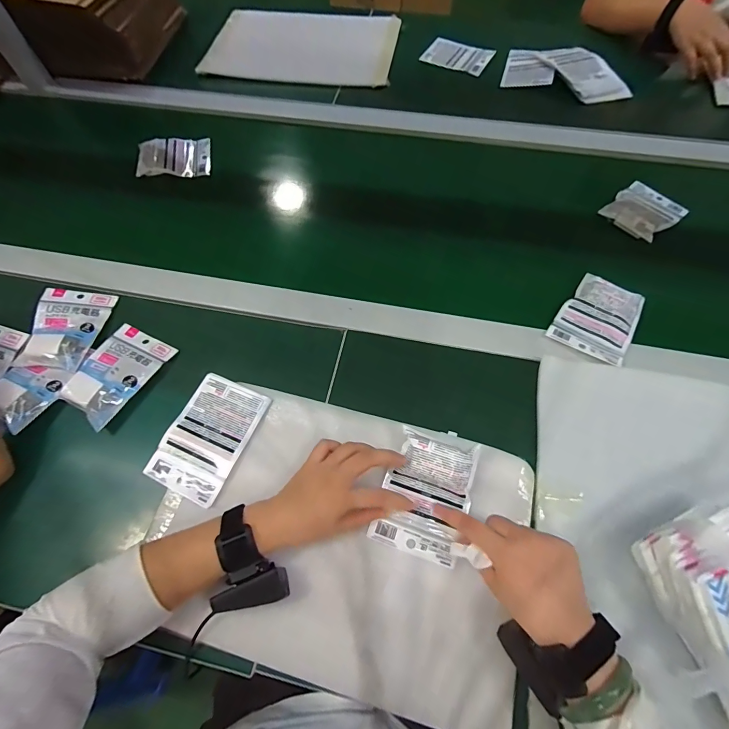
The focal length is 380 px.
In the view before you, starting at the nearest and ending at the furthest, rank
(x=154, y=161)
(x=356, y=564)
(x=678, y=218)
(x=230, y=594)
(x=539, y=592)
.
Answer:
(x=539, y=592) → (x=230, y=594) → (x=356, y=564) → (x=678, y=218) → (x=154, y=161)

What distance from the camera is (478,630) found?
1.229 ft

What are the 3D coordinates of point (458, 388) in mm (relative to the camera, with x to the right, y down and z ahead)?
(150, 39, 614)

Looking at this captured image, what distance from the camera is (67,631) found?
12.64 inches

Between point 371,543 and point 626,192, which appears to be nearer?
point 371,543

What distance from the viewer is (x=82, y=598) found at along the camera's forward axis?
0.34 m

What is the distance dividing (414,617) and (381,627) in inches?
1.38

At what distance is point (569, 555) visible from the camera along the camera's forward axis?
347mm

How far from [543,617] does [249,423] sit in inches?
14.20

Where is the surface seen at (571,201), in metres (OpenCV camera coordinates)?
(0.397, -0.313, 0.737)

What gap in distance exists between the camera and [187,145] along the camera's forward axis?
0.72 metres

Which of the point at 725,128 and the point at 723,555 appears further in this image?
the point at 725,128

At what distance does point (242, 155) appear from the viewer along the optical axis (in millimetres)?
928

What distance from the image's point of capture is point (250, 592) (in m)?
0.38

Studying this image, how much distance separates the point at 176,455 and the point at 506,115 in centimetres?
87.9

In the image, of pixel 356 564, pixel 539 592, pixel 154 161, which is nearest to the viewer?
pixel 539 592

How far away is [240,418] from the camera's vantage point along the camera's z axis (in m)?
0.48

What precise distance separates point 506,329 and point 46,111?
1.01 meters

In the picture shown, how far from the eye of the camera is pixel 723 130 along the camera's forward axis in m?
0.76

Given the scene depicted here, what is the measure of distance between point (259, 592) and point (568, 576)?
287 millimetres

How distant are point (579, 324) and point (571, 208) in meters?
0.34

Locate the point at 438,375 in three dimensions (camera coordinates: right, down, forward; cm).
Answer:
(12.0, 1.7, 62.3)
